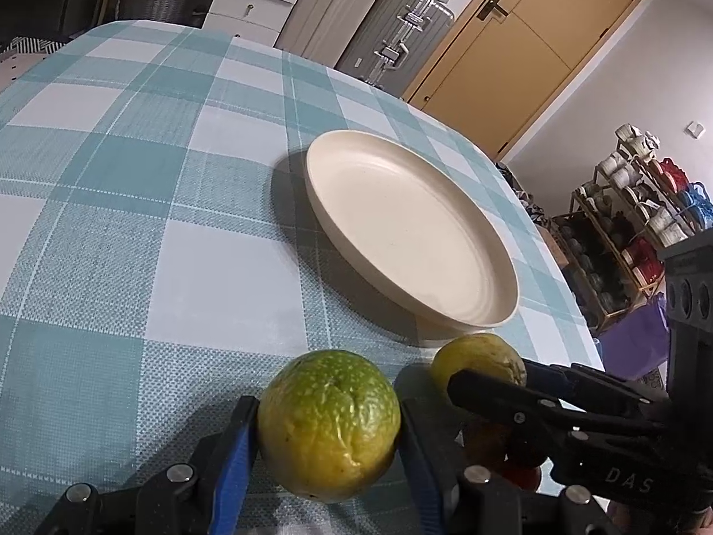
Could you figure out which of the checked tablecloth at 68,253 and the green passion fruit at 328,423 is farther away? The checked tablecloth is farther.
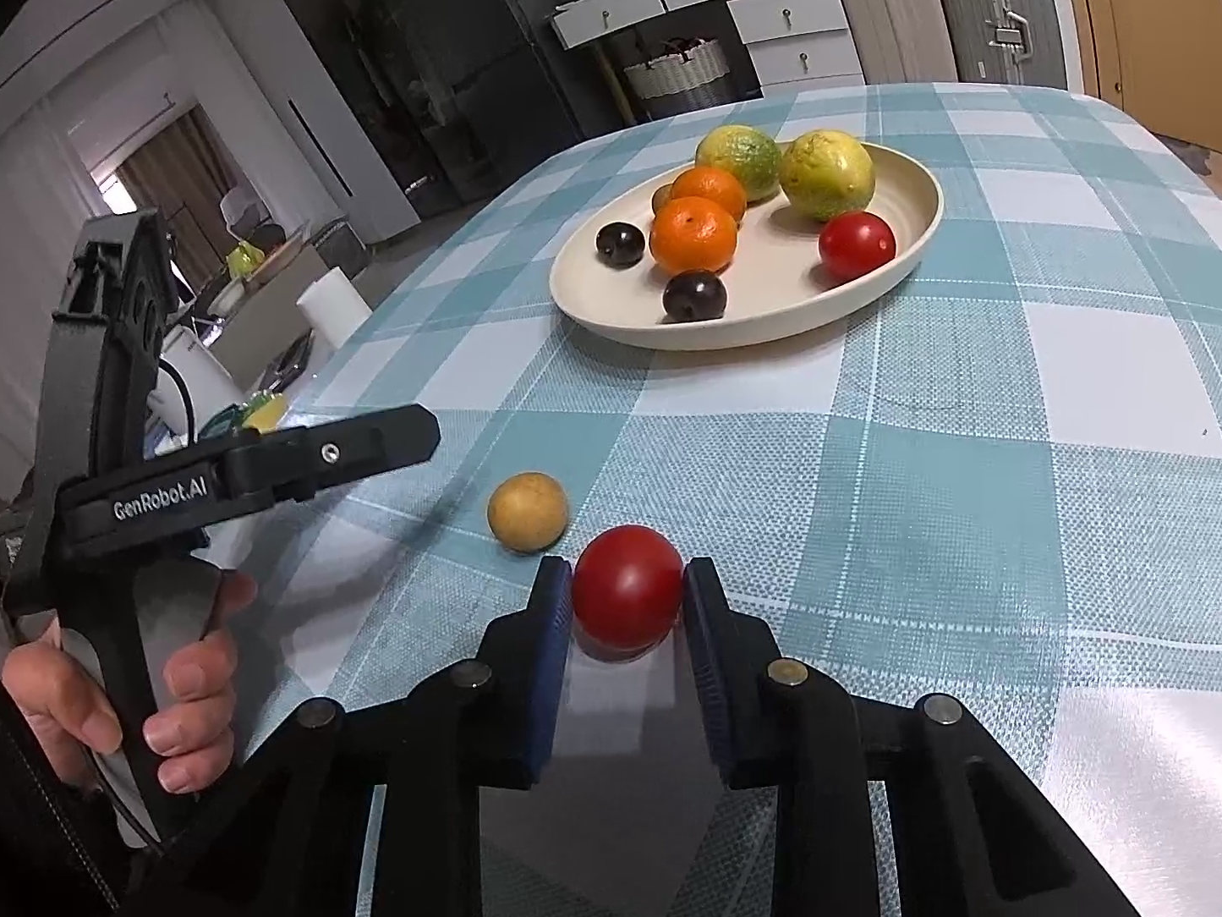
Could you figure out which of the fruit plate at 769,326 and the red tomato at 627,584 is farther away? The fruit plate is farther.
